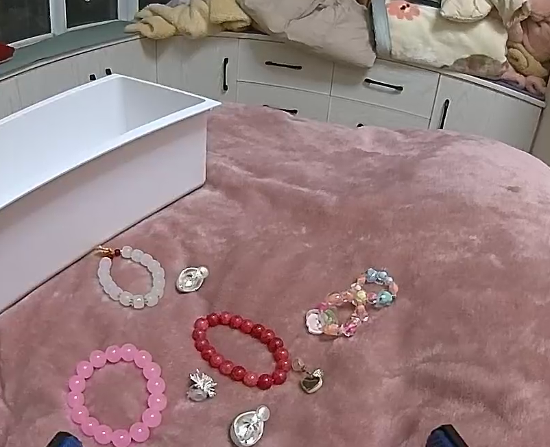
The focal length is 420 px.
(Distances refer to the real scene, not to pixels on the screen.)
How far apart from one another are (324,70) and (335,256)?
46.61 inches

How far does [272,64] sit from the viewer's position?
1.451 metres

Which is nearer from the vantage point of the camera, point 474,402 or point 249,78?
point 474,402

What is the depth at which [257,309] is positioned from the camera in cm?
31.7

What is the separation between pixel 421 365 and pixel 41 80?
1.234m

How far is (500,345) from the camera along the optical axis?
243 mm

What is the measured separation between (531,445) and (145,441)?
22.5cm

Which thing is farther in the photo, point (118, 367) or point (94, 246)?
point (94, 246)

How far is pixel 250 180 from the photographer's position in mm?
452

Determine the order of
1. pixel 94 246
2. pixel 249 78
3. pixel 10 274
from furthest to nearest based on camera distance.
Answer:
pixel 249 78 > pixel 94 246 > pixel 10 274

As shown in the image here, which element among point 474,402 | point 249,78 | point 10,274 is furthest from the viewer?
point 249,78

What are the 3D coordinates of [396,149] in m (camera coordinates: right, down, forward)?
(0.156, -0.099, 0.526)

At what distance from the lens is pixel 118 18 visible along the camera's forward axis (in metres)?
2.127

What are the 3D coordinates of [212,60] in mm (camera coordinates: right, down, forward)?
(-227, -629, 1514)

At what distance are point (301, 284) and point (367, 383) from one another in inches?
4.27

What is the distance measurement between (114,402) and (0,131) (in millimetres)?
318

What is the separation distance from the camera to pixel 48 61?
3.495 ft

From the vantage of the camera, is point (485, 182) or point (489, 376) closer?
point (489, 376)

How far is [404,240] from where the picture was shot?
369mm

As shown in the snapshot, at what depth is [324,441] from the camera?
0.220 metres

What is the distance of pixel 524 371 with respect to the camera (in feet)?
0.720

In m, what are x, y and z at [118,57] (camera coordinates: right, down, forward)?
(-0.541, -0.622, 1.367)

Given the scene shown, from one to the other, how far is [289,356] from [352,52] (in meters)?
1.220
